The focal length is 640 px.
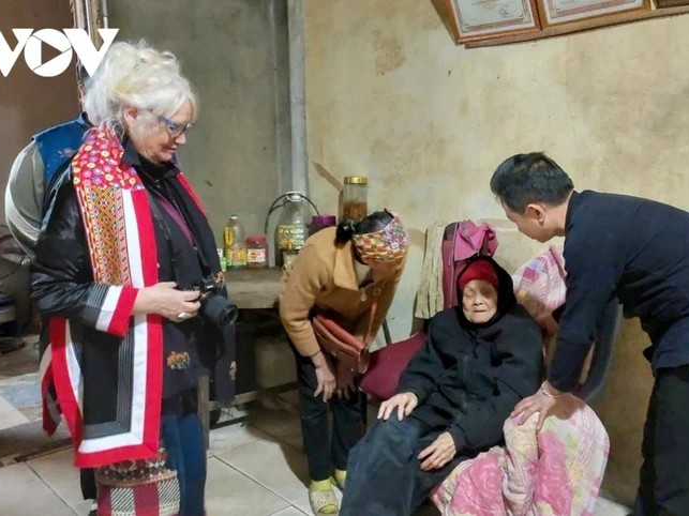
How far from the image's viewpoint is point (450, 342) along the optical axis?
74.2 inches

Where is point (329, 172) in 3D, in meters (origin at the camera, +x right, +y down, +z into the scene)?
(-0.07, -0.39, 2.93)

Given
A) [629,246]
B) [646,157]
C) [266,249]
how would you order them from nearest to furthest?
[629,246]
[646,157]
[266,249]

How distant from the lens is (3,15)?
12.7ft

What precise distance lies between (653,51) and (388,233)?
3.07 feet

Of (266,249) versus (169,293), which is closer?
(169,293)

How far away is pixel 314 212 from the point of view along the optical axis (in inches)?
120

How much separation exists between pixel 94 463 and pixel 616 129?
1686 mm

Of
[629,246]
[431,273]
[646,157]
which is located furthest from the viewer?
[431,273]

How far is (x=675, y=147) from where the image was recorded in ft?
5.89

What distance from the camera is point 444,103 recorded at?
94.7 inches

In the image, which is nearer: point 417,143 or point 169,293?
point 169,293

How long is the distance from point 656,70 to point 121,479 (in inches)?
70.1

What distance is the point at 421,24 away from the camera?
2437mm

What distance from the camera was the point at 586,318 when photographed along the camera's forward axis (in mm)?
1387

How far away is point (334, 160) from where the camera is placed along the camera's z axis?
2.89 meters

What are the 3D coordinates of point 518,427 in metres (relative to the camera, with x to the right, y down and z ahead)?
(0.44, 0.43, 1.60)

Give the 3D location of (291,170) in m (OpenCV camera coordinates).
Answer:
(-0.25, -0.42, 3.09)

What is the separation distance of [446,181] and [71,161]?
145 cm

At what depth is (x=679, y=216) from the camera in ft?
4.64

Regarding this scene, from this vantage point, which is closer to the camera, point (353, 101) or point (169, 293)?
point (169, 293)

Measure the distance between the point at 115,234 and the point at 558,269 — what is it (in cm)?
129

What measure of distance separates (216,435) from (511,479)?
152 centimetres
